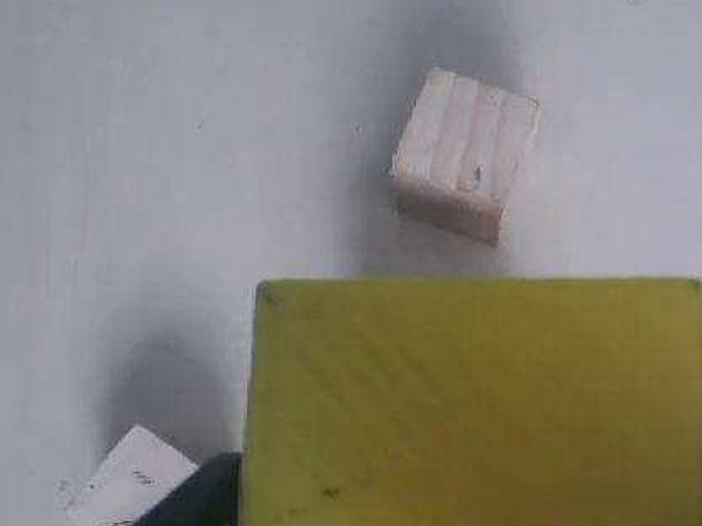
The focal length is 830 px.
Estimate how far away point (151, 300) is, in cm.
37.4
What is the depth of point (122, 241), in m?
0.383
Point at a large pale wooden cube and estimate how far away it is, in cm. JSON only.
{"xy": [466, 142], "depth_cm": 34.4}
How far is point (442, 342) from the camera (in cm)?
10.2
